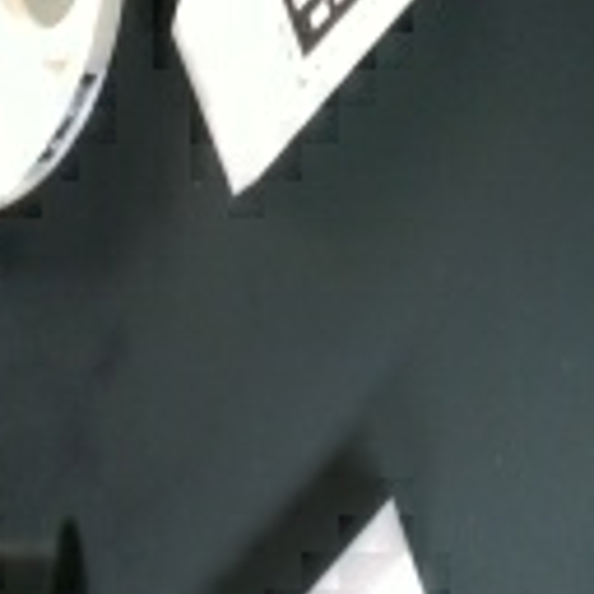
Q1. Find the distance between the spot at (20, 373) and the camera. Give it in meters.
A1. 0.238 m

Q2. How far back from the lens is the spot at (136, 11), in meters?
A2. 0.231 m

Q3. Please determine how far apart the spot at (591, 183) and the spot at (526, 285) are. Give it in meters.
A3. 0.029 m

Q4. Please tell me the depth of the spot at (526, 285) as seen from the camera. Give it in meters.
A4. 0.243 m

